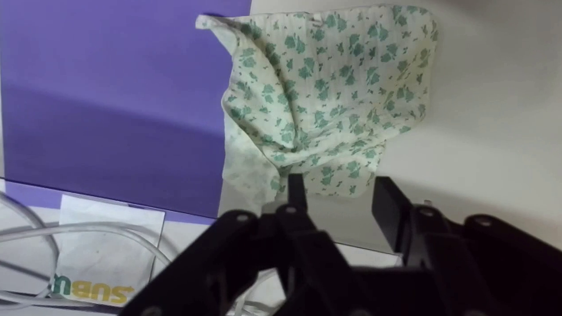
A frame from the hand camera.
| depth order the table located at (493,131) vs the surface at (476,221) - farther | The table located at (493,131) |
| the surface at (1,191) depth estimate | 40.8 cm |
| purple sheet position in the image | (107,64) |
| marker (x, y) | No marker visible |
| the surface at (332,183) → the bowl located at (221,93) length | No bowl in view |
| depth of the letters | 45.1 cm |
